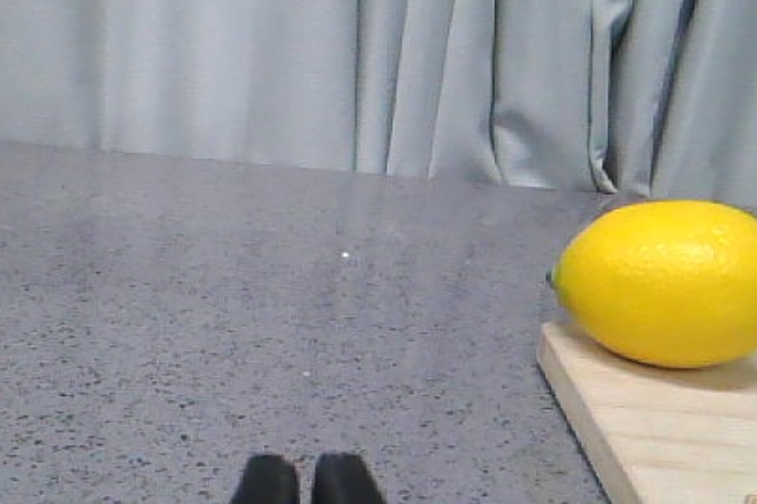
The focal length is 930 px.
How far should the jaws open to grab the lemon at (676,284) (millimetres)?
A gripper closing on the lemon at (676,284) needs an opening of about 72 millimetres.
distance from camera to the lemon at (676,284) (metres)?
The lemon at (676,284) is at a depth of 0.339 metres.
